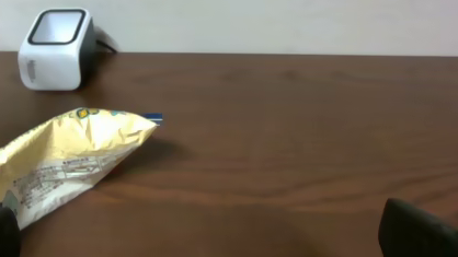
Fingertips to the snack bag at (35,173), what's the distance? (Unit: cm) Reply in plain English.
I estimate 22.5 cm.
